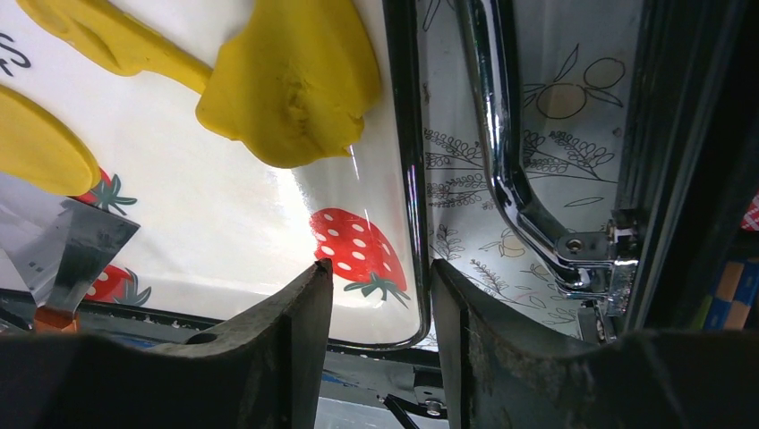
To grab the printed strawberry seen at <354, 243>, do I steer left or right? Left
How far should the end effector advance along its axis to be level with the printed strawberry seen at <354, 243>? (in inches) 0.5in
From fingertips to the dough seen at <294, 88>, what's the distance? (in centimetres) 7.7cm
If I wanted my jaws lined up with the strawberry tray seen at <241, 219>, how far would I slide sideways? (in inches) Left: 2.3in
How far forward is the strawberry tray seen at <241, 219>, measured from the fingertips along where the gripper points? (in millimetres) 23mm
